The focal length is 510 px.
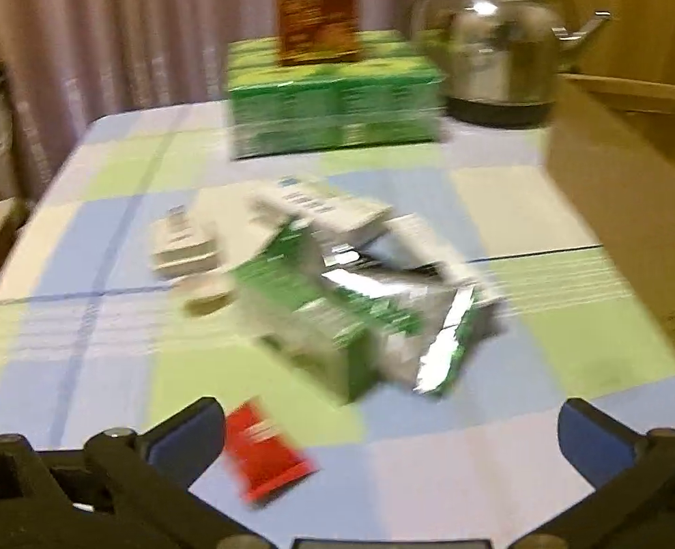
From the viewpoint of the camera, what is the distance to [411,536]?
0.840 ft

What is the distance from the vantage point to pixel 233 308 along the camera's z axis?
0.412 m

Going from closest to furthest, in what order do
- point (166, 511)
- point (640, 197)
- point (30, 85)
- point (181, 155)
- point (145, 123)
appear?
point (166, 511) → point (640, 197) → point (181, 155) → point (145, 123) → point (30, 85)

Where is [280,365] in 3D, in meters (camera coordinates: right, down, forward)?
(-0.042, 0.065, 0.363)

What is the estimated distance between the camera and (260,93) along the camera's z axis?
56.0 cm

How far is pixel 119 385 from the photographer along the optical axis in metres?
0.350

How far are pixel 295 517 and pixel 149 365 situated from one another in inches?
6.56

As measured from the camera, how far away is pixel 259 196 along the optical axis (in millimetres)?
489

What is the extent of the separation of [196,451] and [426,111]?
565mm

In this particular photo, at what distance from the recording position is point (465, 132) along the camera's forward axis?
2.183ft

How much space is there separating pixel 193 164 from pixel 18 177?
1.291 meters

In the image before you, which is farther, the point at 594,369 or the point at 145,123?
the point at 145,123

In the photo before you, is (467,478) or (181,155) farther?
(181,155)

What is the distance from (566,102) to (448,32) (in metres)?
0.232

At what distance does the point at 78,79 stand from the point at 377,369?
59.23 inches

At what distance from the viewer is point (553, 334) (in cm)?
37.5

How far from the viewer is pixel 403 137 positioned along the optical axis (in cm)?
62.5

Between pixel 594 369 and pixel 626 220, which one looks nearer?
pixel 594 369

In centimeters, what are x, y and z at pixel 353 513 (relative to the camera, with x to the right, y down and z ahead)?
(0.7, 13.7, 26.9)

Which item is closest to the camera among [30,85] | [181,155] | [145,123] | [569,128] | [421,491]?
[421,491]

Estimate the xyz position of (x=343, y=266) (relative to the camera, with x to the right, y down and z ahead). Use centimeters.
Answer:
(0.4, -0.6, 37.4)

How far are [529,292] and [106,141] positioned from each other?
610mm

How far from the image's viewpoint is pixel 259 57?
2.122 ft
